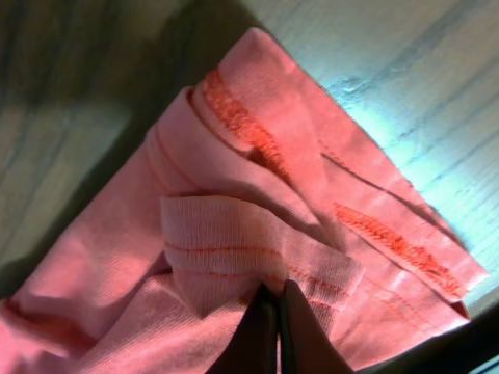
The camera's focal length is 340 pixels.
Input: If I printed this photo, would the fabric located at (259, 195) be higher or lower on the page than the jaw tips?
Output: Higher.
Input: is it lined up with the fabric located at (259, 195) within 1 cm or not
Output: No.
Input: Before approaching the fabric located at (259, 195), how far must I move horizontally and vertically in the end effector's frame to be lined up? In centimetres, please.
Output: left by 0.4 and up by 3.1
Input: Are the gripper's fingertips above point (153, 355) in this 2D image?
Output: Yes.
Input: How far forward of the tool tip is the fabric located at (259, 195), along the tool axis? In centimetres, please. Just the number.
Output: 1.0
